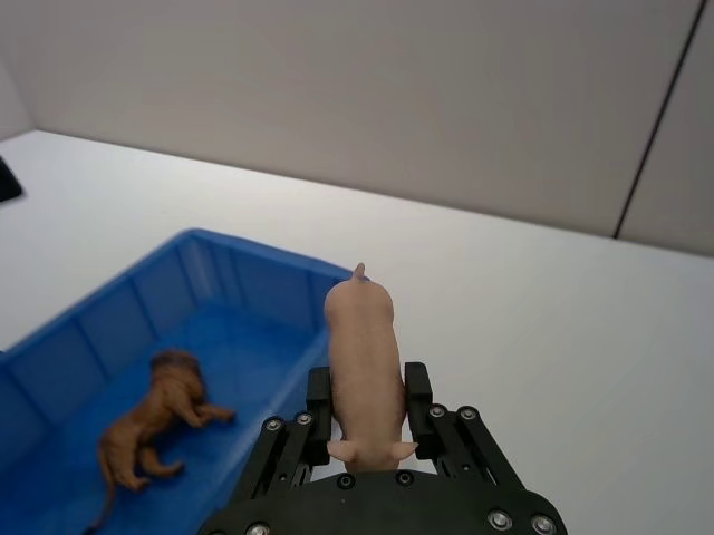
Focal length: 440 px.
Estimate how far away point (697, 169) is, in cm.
39.2
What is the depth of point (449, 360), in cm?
34.1
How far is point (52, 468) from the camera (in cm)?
27.7
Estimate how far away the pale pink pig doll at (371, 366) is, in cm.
15.7
